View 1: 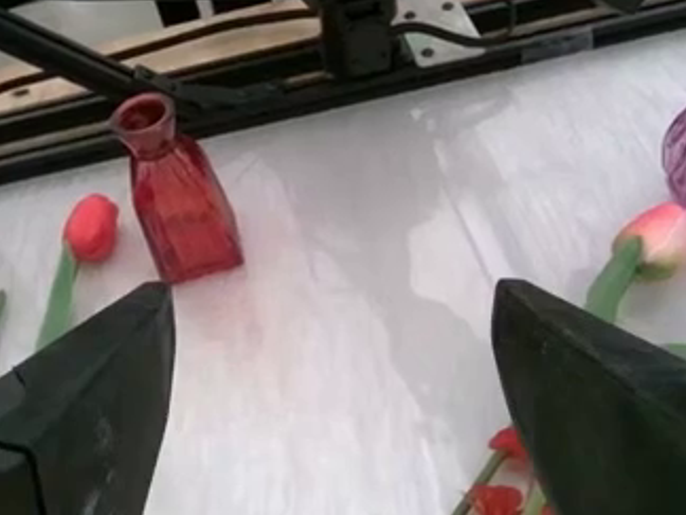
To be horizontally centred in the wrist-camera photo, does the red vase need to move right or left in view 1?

right

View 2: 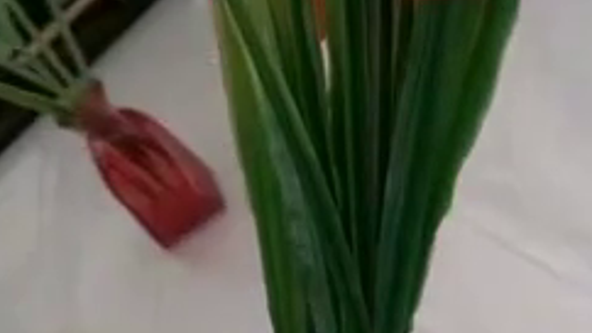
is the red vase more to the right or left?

left

